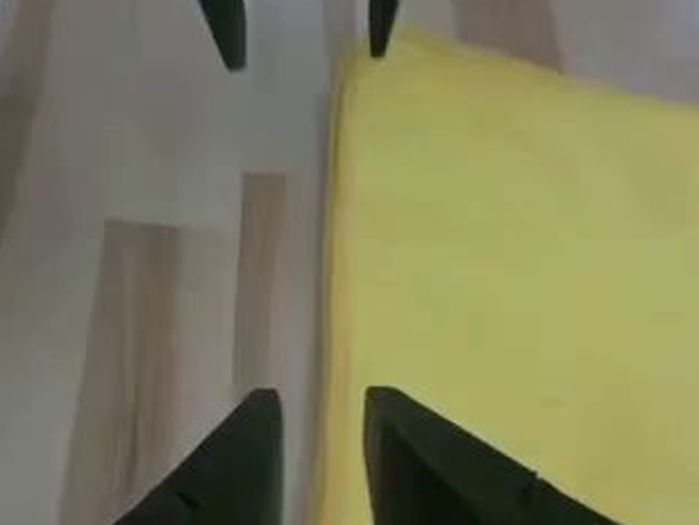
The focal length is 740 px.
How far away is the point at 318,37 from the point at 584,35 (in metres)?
0.124

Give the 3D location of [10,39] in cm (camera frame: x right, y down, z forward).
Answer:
(-12.2, -8.1, 25.3)

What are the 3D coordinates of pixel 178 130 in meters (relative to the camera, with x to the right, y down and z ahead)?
(-0.060, -0.045, 0.250)

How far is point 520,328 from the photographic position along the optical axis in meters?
0.240

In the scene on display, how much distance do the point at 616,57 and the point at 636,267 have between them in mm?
115

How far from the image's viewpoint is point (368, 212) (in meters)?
0.251

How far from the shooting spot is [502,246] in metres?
0.256

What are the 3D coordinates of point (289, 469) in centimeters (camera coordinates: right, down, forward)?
(-1.7, 5.6, 19.6)

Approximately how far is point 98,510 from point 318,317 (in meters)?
0.085

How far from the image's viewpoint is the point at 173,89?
0.259m

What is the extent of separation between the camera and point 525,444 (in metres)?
0.218

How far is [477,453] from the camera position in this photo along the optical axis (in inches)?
3.28

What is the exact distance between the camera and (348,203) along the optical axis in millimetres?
250

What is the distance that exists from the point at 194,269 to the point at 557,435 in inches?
4.65

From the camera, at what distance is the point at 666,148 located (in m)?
0.311

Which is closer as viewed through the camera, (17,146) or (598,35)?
(17,146)

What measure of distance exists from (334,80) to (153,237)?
0.325 ft

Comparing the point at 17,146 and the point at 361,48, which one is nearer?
the point at 17,146

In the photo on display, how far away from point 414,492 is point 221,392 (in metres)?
0.129

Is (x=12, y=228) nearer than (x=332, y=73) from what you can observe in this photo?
Yes

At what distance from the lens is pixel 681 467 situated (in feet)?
0.749
